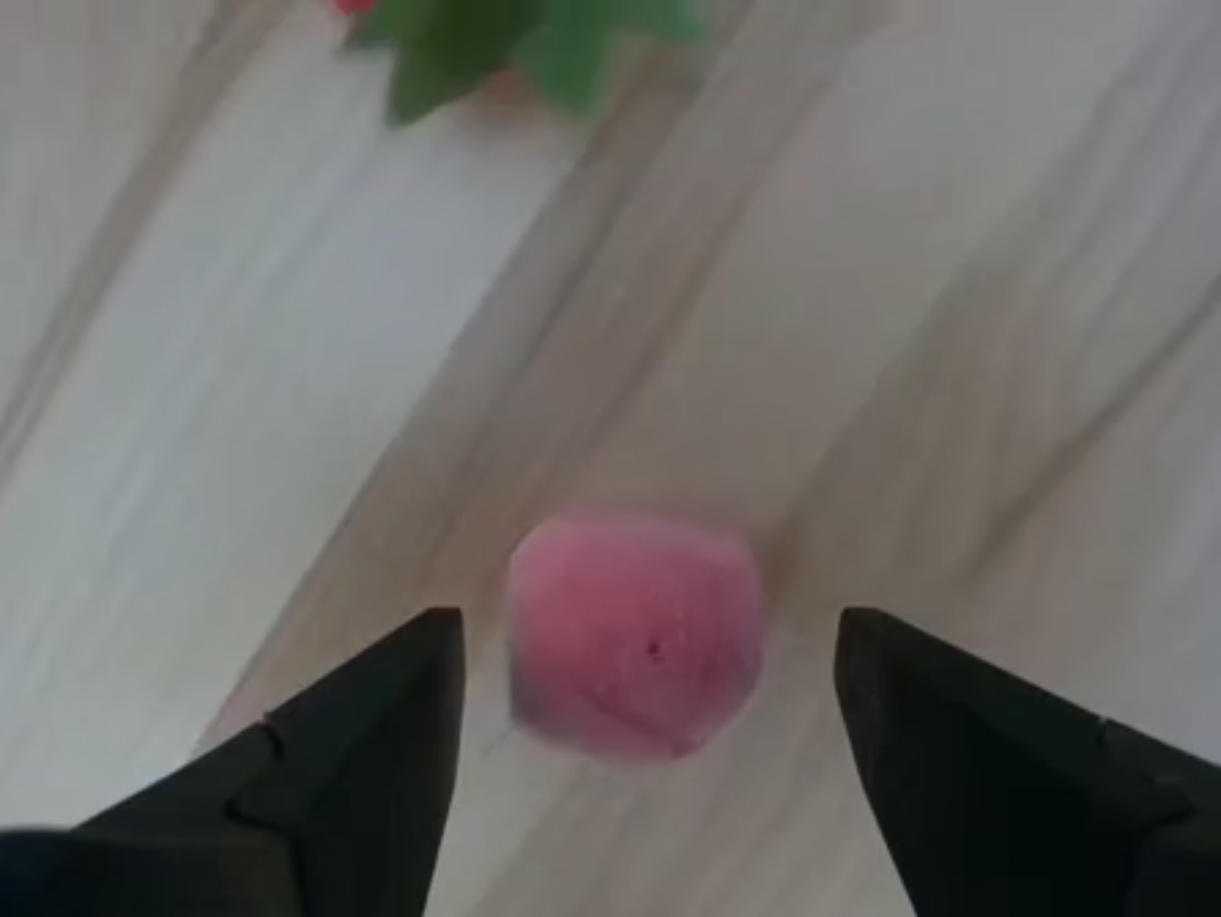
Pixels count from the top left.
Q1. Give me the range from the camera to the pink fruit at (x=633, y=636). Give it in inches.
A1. Roughly 4.0 in.

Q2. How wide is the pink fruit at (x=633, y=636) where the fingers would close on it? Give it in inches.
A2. Roughly 1.2 in.

